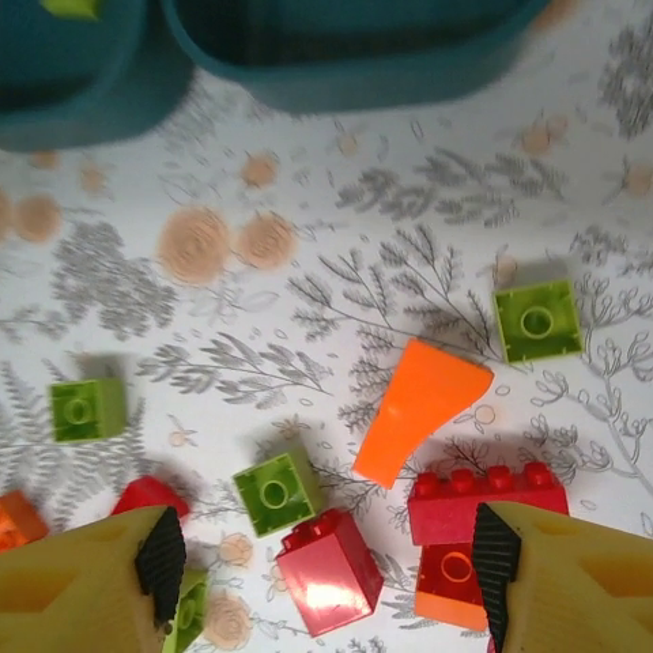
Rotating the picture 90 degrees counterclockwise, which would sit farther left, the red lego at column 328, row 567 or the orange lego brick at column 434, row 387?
the orange lego brick
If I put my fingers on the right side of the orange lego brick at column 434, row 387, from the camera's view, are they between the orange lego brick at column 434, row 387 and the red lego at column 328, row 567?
no
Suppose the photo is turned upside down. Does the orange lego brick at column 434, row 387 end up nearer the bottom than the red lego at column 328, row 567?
yes
